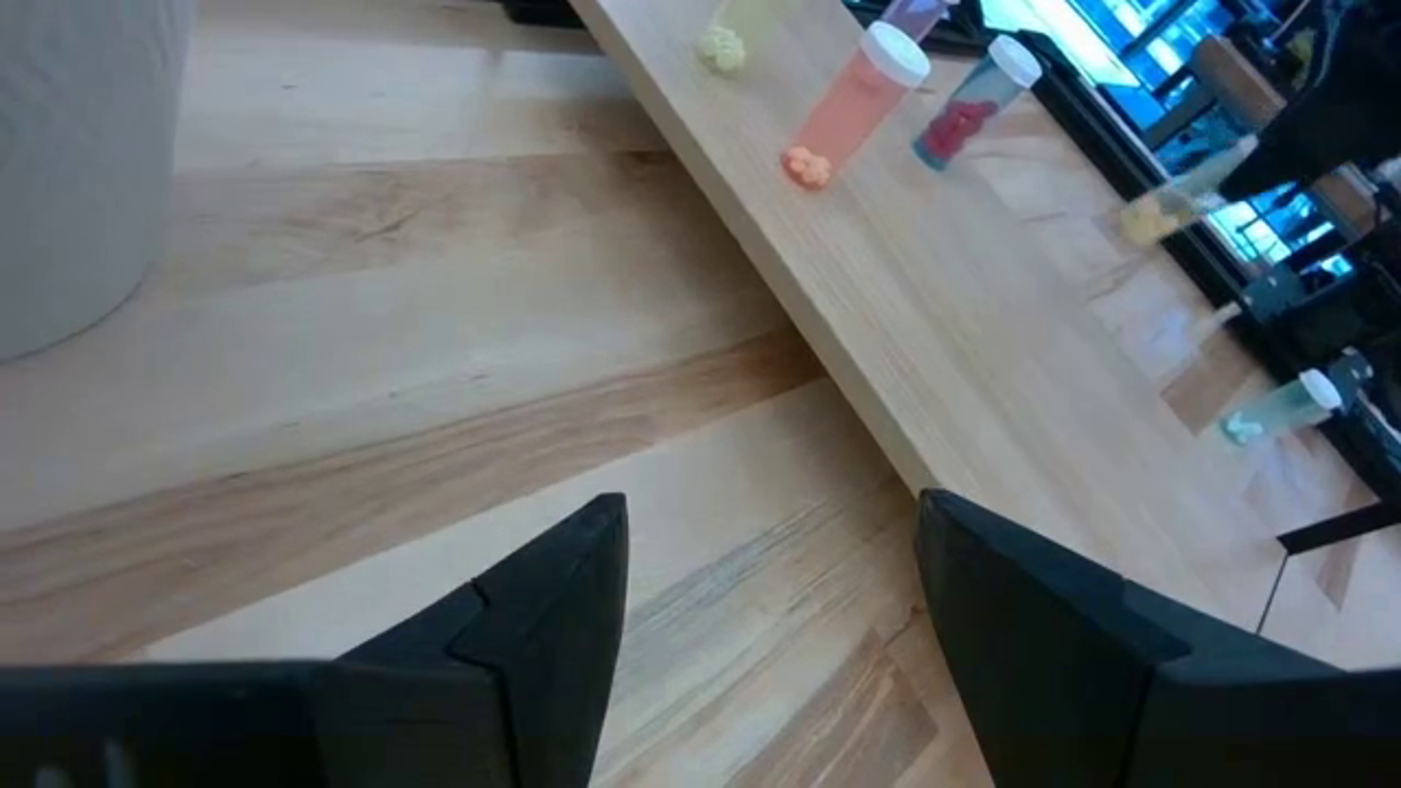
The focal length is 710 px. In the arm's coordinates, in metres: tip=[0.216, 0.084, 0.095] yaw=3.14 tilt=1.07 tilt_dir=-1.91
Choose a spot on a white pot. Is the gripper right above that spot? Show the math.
White pot: pixel (90, 51)
Where the gripper would land: (533, 683)
Offset right in the image: about -0.123 m
Offset up in the image: about 0.079 m
Image right, in the arm's axes = (cos(yaw), sin(yaw)) = (cos(3.14), sin(3.14)) = (-1.000, 0.002)
Image up, in the arm's axes = (-sin(yaw), cos(yaw)) = (-0.002, -1.000)
Move = offset right * image right + offset up * image up = -0.123 * (-1.000, 0.002) + 0.079 * (-0.002, -1.000) = (0.123, -0.079) m
Goal = tip + move = (0.216, 0.084) + (0.123, -0.079) = (0.339, 0.005) m
Length of the move = sqrt(0.123^2 + (-0.079)^2) = 0.146 m
Lined up (within 0.02 m)? 0.146 >= 0.02, so no
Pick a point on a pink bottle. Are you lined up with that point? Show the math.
Pink bottle: pixel (887, 66)
Where the gripper would land: (533, 683)
Offset right in the image: about 0.063 m
Offset up in the image: about 0.193 m
Image right, in the arm's axes = (cos(yaw), sin(yaw)) = (cos(3.14), sin(3.14)) = (-1.000, 0.002)
Image up, in the arm's axes = (-sin(yaw), cos(yaw)) = (-0.002, -1.000)
Move = offset right * image right + offset up * image up = 0.063 * (-1.000, 0.002) + 0.193 * (-0.002, -1.000) = (-0.063, -0.193) m
Goal = tip + move = (0.216, 0.084) + (-0.063, -0.193) = (0.153, -0.109) m
Length of the move = sqrt((-0.063)^2 + (-0.193)^2) = 0.203 m
Lined up (within 0.02 m)? 0.203 >= 0.02, so no
